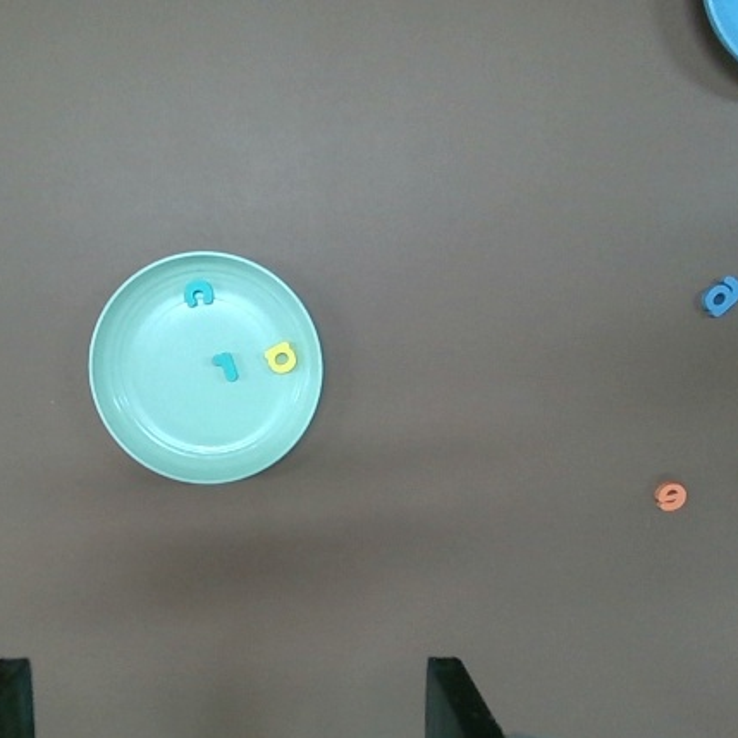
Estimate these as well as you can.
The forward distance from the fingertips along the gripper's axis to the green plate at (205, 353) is 16.9 inches.
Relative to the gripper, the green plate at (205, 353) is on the left.
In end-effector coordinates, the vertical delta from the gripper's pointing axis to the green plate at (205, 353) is 3.3 inches up.
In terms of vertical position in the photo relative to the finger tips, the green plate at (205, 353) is further up.
